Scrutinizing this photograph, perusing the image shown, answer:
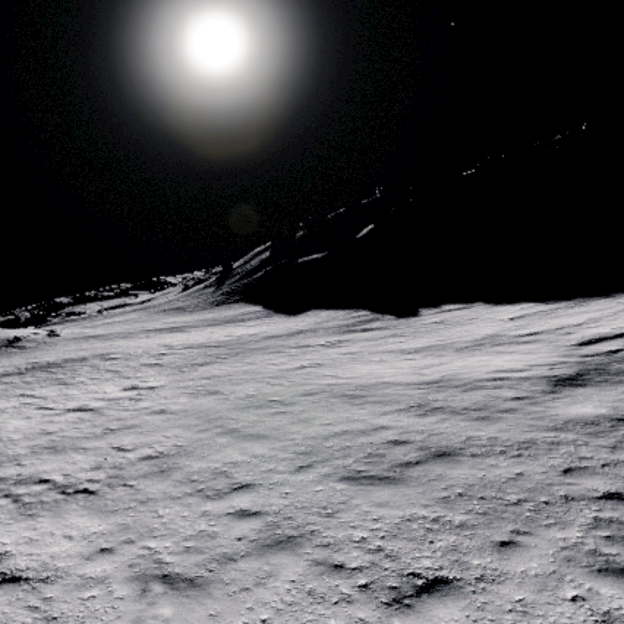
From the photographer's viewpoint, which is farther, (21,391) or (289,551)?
(21,391)

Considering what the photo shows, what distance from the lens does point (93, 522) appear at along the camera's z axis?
829cm

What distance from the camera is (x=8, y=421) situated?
634 inches

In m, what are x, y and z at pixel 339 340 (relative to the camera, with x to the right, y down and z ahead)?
(1.31, 1.59, 26.89)

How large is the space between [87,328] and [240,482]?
52508 millimetres

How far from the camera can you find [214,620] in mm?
5845

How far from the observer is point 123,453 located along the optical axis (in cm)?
1176

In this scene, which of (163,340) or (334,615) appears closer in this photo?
(334,615)

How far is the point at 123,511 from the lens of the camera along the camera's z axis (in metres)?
8.64

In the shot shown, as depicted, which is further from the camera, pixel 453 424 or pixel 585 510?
pixel 453 424

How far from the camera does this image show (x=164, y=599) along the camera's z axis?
6205mm

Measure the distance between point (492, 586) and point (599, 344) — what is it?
1424 centimetres

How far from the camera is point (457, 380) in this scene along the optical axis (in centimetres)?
1601

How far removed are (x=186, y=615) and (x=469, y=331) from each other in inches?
793

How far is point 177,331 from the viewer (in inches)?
1649

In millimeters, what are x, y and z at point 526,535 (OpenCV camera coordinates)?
(2908, 3090, 7332)

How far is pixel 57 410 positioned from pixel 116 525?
10676 mm

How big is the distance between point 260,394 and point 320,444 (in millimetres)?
5480

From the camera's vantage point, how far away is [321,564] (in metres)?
6.89

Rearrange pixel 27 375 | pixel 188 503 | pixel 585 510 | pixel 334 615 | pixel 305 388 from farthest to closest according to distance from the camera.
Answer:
pixel 27 375
pixel 305 388
pixel 188 503
pixel 585 510
pixel 334 615

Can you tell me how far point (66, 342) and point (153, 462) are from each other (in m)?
36.9

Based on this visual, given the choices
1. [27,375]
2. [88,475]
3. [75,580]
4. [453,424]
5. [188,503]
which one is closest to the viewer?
[75,580]

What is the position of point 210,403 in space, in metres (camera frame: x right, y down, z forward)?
(-3.55, 3.12, 15.93)
